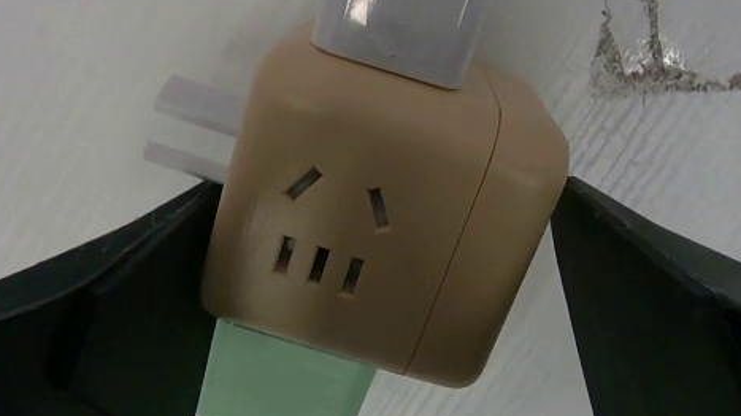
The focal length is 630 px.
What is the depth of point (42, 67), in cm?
16.6
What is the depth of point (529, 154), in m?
0.108
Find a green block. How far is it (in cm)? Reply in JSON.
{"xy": [275, 389], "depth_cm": 14.3}
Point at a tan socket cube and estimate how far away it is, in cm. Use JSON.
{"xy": [387, 204], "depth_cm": 10.8}
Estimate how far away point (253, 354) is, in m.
0.137
